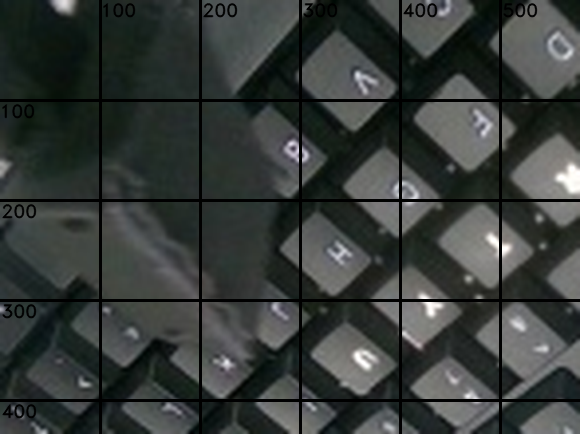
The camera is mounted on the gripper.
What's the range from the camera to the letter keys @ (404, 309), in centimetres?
16.5 cm
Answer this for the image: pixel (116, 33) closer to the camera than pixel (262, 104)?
yes
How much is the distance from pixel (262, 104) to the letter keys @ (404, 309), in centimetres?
4.7 cm
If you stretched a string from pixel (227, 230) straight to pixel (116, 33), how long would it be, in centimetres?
2.5 cm
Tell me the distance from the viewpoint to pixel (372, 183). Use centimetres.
15.4 cm
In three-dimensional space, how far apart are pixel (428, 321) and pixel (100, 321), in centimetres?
6.8 cm
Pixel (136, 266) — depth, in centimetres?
9.5 cm
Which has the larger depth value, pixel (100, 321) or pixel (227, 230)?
pixel (100, 321)
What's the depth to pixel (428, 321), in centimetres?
16.4 cm
